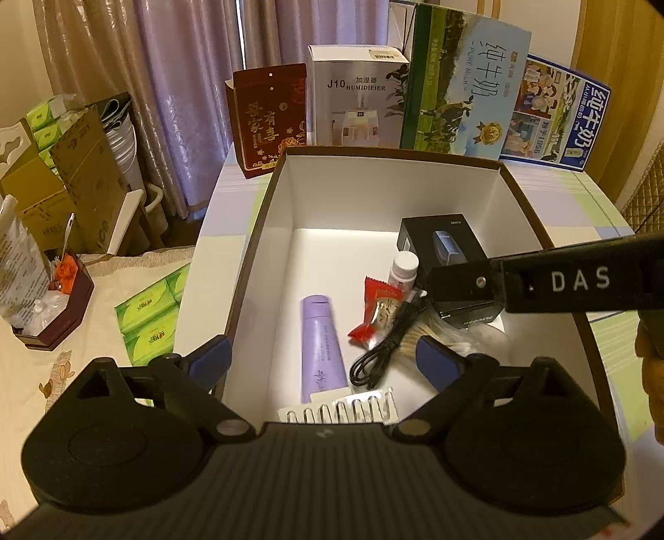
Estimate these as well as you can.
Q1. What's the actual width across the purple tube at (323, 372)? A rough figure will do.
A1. Close to 3 cm.

